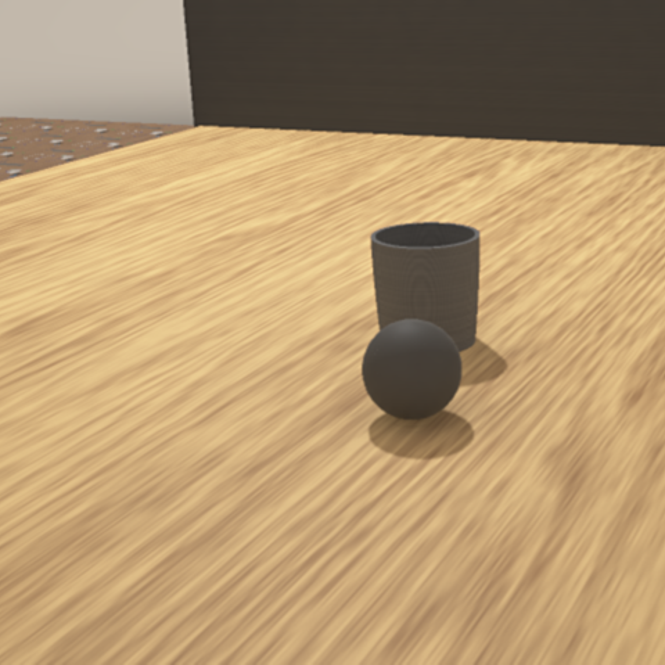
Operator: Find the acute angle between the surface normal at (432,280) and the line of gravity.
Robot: 88 degrees
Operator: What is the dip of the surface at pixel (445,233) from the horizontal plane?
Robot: 89 degrees
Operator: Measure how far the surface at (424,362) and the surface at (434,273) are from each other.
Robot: 12 cm
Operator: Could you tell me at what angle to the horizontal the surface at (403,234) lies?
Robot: 89 degrees
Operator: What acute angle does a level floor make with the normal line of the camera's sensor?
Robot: 18 degrees
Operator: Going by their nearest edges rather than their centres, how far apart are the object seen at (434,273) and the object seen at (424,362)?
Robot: 7 cm
